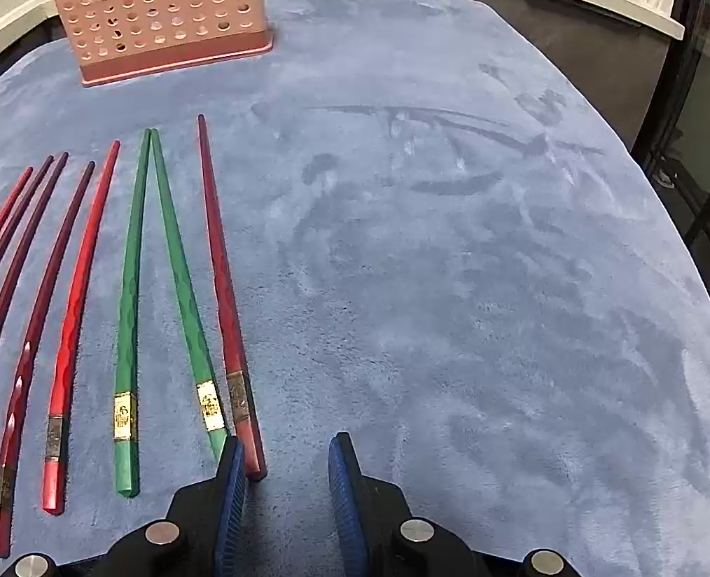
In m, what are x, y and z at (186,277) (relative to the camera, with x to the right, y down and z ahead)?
(-0.075, -0.006, 0.184)

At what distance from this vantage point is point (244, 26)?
32.1 cm

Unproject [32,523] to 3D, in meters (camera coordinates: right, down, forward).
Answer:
(-0.121, 0.088, 0.113)

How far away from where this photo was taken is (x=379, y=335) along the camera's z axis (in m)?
0.171

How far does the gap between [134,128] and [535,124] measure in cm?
28.7

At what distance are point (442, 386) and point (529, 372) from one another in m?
0.038

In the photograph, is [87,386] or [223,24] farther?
[223,24]

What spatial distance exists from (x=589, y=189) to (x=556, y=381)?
5.67 inches

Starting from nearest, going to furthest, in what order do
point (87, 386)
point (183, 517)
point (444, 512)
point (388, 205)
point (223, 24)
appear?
point (183, 517), point (444, 512), point (87, 386), point (388, 205), point (223, 24)

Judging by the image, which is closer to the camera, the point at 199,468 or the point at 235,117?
the point at 199,468

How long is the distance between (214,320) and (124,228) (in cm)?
8.5

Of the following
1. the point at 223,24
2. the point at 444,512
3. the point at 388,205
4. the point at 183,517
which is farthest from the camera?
the point at 223,24

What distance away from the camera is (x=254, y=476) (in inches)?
5.20

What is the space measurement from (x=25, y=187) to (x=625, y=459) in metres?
0.378

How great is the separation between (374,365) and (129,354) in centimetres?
9.9

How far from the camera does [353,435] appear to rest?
146mm

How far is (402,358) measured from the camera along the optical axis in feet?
0.540

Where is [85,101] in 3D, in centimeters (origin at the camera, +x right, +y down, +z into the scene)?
(-23.0, -17.8, 30.9)

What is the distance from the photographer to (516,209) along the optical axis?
22.1 centimetres

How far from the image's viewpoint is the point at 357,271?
0.623ft

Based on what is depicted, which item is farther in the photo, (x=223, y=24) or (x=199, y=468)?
(x=223, y=24)

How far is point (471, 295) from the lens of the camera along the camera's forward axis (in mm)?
184

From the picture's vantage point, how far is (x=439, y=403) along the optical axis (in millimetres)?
154
